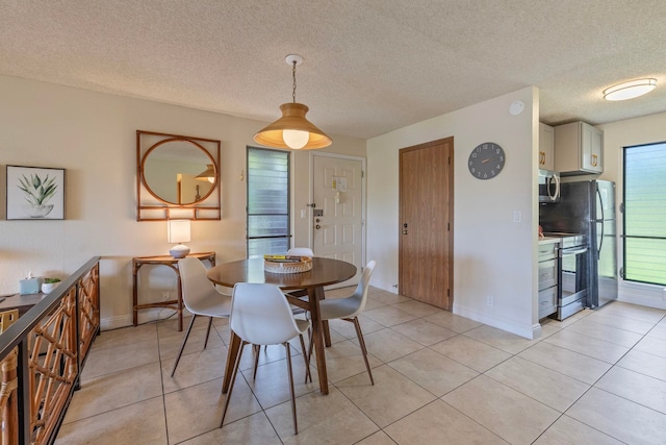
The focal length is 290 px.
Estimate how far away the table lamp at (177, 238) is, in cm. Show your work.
Endpoints: (178, 219), (179, 258)
Real size ≈ 40.9 cm
Size in the image = √((179 - 178)² + (258 - 219)²) = 39 px
Distance = focal length · real size / size in the image = 290 · 40.9 / 39 = 304.1 cm
